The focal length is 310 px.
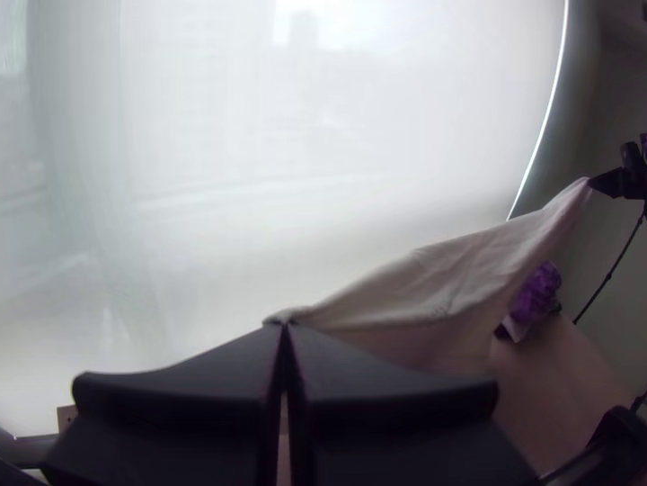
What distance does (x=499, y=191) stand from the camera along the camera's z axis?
0.947m

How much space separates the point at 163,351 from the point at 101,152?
40.5 cm

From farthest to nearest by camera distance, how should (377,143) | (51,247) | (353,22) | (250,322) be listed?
(250,322), (377,143), (353,22), (51,247)

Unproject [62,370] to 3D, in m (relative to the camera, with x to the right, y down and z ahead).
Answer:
(-0.503, 0.253, 0.408)

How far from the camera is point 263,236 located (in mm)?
517

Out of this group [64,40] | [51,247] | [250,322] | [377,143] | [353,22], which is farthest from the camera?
[250,322]

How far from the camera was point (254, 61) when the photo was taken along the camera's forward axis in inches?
13.81

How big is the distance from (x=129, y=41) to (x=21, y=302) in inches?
16.78

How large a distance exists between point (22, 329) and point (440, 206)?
968 mm

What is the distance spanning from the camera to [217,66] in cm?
32.8

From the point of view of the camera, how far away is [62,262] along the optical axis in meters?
0.331

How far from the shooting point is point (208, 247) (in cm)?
46.7

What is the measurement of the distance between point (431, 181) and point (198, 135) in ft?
1.750

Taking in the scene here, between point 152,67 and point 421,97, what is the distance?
0.476m

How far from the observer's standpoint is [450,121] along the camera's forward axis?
62.0 cm

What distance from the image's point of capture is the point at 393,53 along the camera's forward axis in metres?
0.453

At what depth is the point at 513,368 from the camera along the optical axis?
553mm

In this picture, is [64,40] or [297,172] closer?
[64,40]

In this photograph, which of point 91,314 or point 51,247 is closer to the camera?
point 51,247

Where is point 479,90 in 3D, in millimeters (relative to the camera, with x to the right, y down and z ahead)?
(391, -366, 622)

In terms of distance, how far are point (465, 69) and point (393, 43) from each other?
0.779 feet

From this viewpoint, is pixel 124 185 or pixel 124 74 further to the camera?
pixel 124 185

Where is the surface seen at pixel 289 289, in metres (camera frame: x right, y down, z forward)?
(-0.068, 0.095, 0.628)
